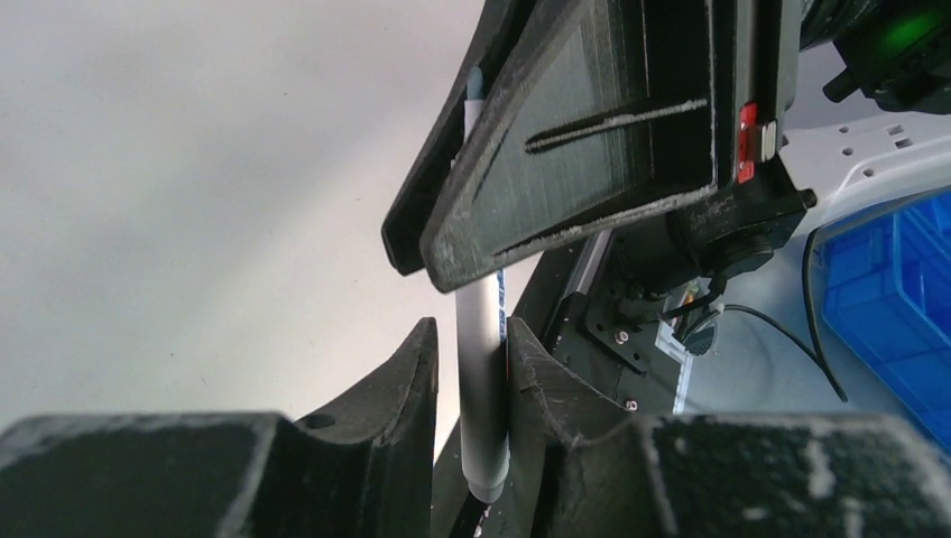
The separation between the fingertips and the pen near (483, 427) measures 3 cm.
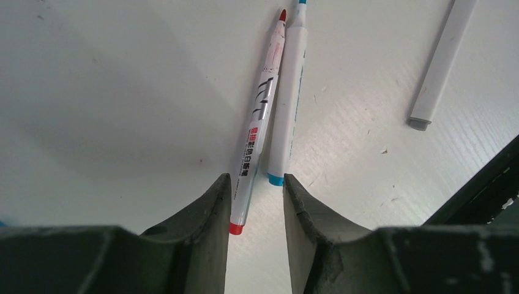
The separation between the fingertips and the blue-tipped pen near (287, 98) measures 5 cm.
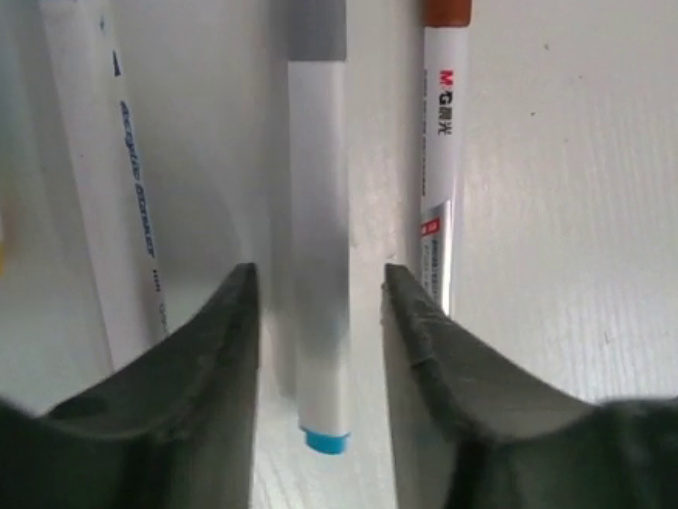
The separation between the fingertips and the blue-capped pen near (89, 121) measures 6 cm.
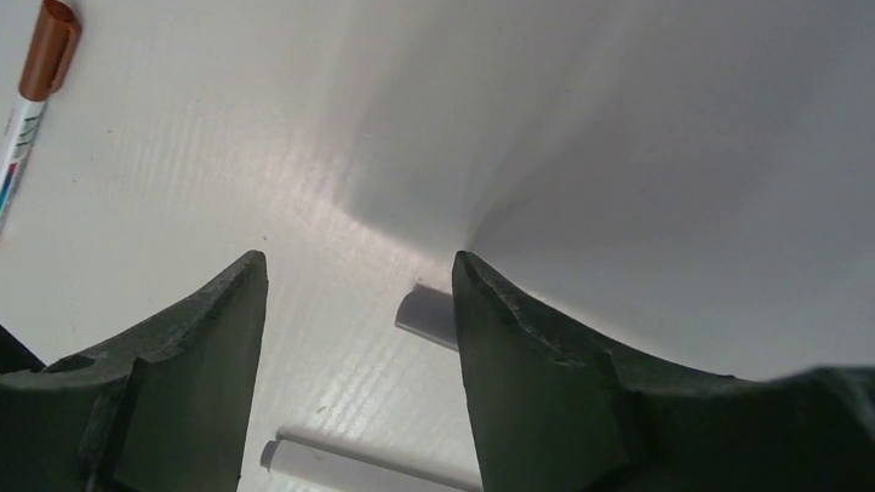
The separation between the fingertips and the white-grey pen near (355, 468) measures 10 cm.
